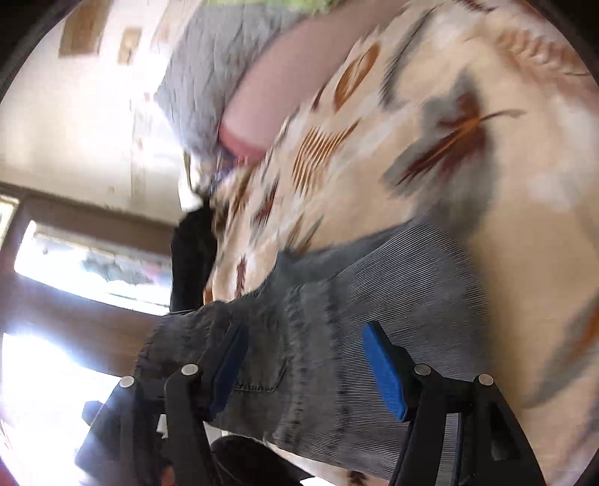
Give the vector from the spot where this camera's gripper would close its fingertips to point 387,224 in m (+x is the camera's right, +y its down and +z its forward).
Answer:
(0.064, -0.066, 0.038)

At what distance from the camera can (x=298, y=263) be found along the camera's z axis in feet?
0.792

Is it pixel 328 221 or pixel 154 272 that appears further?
pixel 154 272

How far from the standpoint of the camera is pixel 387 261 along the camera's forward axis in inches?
5.82

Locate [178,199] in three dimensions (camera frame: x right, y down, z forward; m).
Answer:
(-0.724, -0.370, 1.175)

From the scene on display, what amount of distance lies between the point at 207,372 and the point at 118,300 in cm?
134.6

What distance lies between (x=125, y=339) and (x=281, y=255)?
1.210 meters

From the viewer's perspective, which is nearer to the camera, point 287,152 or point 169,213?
point 287,152

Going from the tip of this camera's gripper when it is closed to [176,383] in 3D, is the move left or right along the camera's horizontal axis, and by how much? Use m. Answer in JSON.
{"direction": "left", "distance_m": 0.044}

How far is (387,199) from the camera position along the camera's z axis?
17.1 cm

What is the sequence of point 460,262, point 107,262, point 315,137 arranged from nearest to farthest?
point 460,262 < point 315,137 < point 107,262

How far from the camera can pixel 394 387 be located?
0.070m

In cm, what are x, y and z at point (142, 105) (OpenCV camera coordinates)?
(-68.0, -66.9, 62.7)

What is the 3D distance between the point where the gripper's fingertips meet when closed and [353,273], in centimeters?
6.3

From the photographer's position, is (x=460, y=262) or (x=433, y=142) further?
(x=433, y=142)

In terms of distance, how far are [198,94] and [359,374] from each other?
2.229 feet

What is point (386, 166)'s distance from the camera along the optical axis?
17.7 cm

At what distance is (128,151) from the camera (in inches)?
31.84

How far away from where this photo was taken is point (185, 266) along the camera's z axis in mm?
696

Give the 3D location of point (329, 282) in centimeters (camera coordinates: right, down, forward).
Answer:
(2.3, 1.6, 19.0)

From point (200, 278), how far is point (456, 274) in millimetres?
737

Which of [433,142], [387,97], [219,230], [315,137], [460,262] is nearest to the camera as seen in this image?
[460,262]

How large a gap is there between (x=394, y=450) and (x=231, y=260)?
1.621 feet

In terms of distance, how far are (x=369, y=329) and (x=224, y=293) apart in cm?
45.4

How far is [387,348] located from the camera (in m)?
0.087

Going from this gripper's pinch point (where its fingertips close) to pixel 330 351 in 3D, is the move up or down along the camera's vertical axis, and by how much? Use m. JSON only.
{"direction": "down", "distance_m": 0.033}

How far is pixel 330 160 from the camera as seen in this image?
0.256 m
